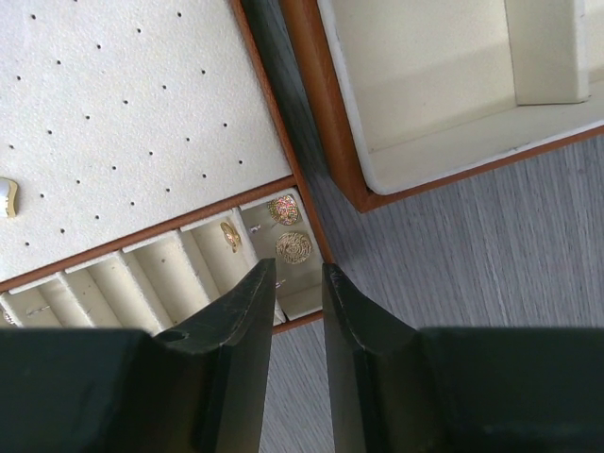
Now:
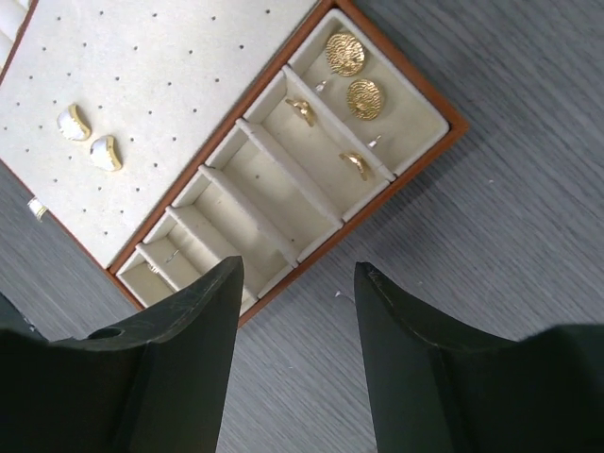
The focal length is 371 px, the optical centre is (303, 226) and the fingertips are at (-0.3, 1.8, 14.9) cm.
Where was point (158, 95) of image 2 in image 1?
[95, 172]
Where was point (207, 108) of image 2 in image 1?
[146, 207]
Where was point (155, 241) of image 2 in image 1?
[24, 293]
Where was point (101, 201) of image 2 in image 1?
out of view
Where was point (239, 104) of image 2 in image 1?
[180, 218]
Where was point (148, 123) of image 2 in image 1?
[71, 190]
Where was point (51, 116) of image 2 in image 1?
out of view
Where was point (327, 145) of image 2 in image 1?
[242, 271]
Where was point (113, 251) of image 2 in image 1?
out of view
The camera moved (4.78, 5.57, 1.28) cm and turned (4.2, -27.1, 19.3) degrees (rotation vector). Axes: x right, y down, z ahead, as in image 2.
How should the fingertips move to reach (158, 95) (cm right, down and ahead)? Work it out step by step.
Same point in image 1: (95, 172)
Lens distortion: small
Without the rotation = (95, 172) rotated by (-4.2, 27.1, -19.3) degrees = (286, 240)
Shift in y = 240 - 95 = 145 px
Pixels from centre = 240 - 226 = 14 px
Depth = (focal length × move down - pixels from centre × move ahead) / shift = (371 × 5.57 - 14 × 1.28) / 145 = (2066.47 - 17.92) / 145 = 2048.55 / 145 = 14.1 cm
Right of the camera = (x - centre x) × depth / focal length = (158 - 303) × 14.1 / 371 = -5.5 cm
Down from the camera = (y - centre y) × depth / focal length = (95 - 226) × 14.1 / 371 = -5.0 cm
From the fingertips = (right, down, depth) - fingertips = (-5.5, -5.0, 14.1) - (-0.3, 1.8, 14.9) = (-5.2, -6.8, -0.8) cm
Between the fingers? no
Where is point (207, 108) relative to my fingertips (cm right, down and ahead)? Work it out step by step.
Same point in image 1: (146, 207)
Lens distortion: small
Without the rotation = (146, 207) rotated by (-4.2, 27.1, -19.3) degrees = (334, 255)
Shift in y = 255 - 108 = 147 px
Pixels from centre = 255 - 226 = 29 px
Depth = (focal length × move down - pixels from centre × move ahead) / shift = (371 × 5.57 - 29 × 1.28) / 147 = (2066.47 - 37.12) / 147 = 2029.35 / 147 = 13.8 cm
Right of the camera = (x - centre x) × depth / focal length = (207 - 303) × 13.8 / 371 = -3.6 cm
Down from the camera = (y - centre y) × depth / focal length = (108 - 226) × 13.8 / 371 = -4.4 cm
From the fingertips = (right, down, depth) - fingertips = (-3.6, -4.4, 13.8) - (-0.3, 1.8, 14.9) = (-3.3, -6.2, -1.1) cm
Between the fingers? no
